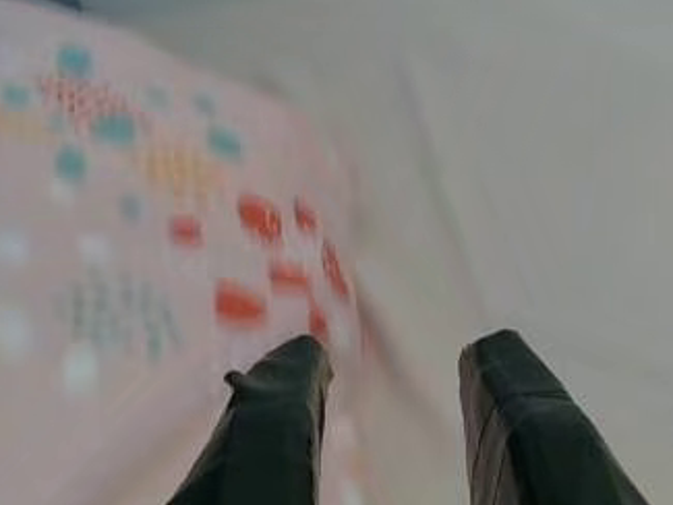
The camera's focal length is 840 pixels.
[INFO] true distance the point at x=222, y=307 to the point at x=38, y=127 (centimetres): 16
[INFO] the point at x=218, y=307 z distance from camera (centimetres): 42
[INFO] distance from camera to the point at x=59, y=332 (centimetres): 37
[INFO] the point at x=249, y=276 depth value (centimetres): 45
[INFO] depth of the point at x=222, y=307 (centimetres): 42
